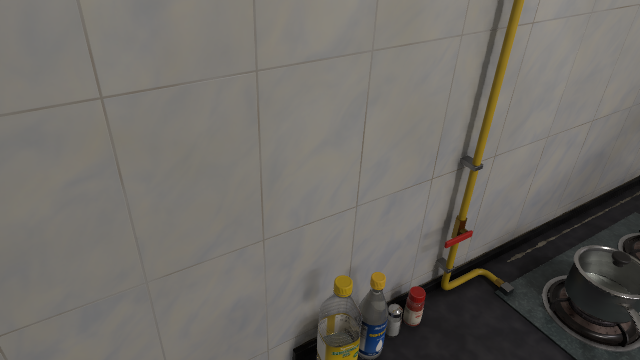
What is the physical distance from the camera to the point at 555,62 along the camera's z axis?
1043 millimetres

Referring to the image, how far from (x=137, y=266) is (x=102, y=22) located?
362 millimetres

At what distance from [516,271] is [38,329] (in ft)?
3.843

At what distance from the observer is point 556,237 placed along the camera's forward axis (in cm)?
145.1

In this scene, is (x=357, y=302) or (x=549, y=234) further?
(x=549, y=234)

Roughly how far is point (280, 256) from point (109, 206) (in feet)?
1.105

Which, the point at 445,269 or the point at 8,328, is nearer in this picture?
the point at 8,328

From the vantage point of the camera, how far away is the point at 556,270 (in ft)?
4.316

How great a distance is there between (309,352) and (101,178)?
25.95 inches

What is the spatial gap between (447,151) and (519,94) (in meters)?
0.220

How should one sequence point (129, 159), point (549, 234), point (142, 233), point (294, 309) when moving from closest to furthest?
point (129, 159) < point (142, 233) < point (294, 309) < point (549, 234)

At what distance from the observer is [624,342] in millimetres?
1082

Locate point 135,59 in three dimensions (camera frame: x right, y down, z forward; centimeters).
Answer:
(-22.1, -14.5, 55.1)

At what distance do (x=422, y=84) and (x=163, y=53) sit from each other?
0.471 metres

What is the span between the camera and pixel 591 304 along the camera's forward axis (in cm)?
110.0

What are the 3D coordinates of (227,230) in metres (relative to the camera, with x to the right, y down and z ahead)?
(-0.154, 0.084, 0.762)

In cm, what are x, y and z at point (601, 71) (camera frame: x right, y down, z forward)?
(72.2, -27.8, 117.8)

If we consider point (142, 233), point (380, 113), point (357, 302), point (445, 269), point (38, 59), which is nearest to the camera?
point (38, 59)

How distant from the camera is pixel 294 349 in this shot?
1038 mm

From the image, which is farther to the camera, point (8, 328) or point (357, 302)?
point (357, 302)

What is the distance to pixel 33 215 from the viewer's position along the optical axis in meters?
0.577

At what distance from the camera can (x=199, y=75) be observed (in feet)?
1.982

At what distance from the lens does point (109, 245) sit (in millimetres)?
656
